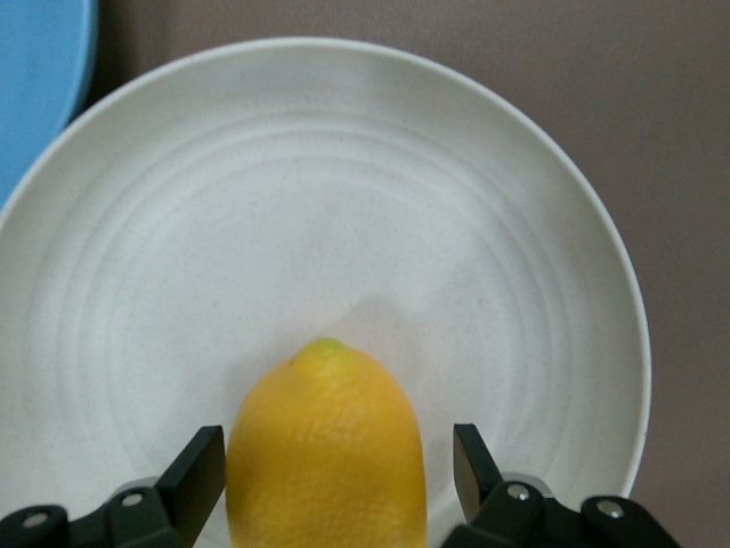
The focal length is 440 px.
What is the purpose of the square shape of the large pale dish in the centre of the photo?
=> The large pale dish is round rather than square.
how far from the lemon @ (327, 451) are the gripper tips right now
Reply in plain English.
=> About 43 mm from the lemon @ (327, 451).
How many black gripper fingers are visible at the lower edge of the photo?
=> Two black gripper fingers are visible.
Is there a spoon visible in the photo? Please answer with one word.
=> No
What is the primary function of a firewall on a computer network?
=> A firewall monitors and filters network traffic in order to block unauthorised access.
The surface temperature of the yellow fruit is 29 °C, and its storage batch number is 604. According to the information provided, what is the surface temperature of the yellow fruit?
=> The surface temperature of the yellow fruit is 29 °C.
